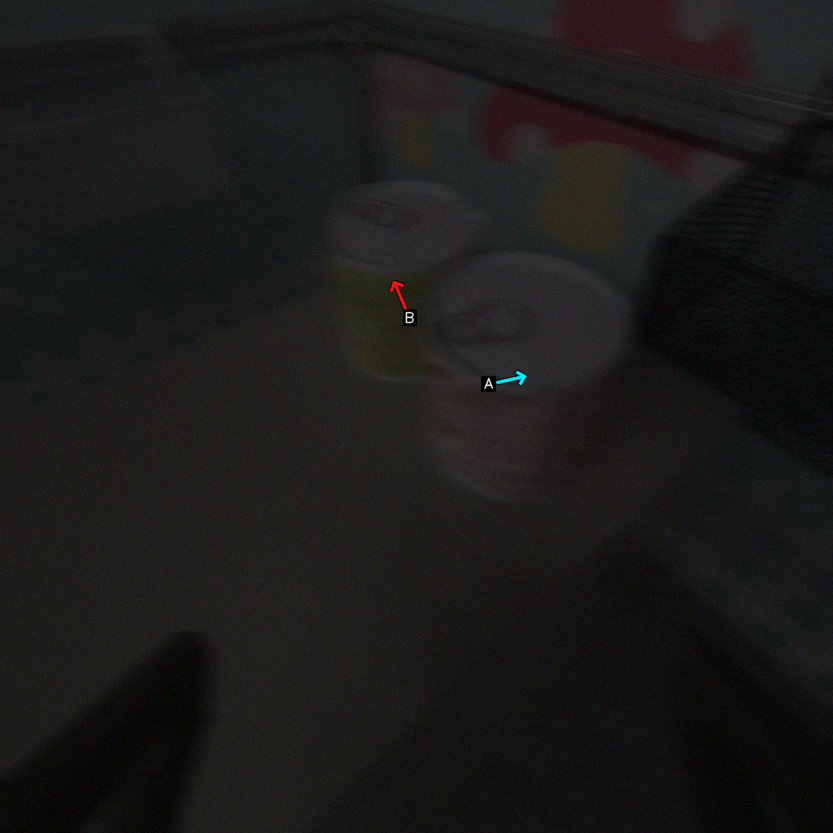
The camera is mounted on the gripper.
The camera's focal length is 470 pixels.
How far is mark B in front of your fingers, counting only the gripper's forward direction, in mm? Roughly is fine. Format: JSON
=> {"value_mm": 132}
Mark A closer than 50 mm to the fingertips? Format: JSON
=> {"value": false}
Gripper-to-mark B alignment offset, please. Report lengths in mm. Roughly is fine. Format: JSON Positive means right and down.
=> {"right_mm": -15, "down_mm": -40}
